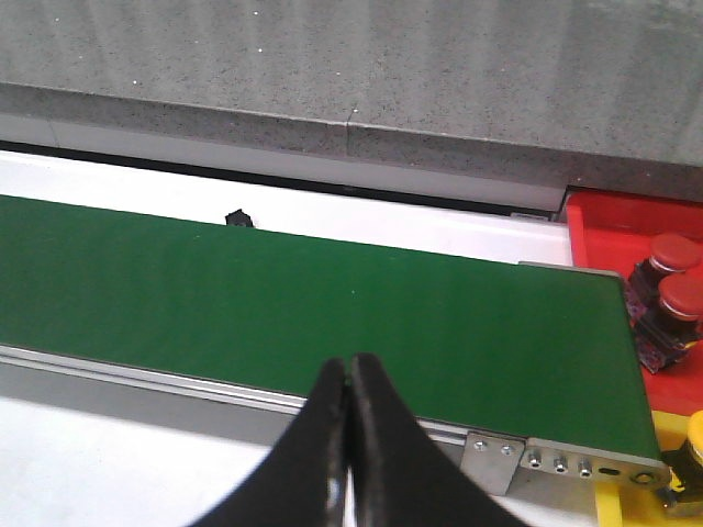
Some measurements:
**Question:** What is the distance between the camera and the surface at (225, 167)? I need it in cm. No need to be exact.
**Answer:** 61

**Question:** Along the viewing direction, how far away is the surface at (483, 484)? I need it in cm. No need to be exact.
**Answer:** 35

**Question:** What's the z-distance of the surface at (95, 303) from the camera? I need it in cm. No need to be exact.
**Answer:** 39

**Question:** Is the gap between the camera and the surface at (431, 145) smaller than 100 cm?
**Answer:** Yes.

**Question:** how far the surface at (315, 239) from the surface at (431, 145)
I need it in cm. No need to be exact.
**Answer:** 16

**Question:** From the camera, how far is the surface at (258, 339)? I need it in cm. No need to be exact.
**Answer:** 36

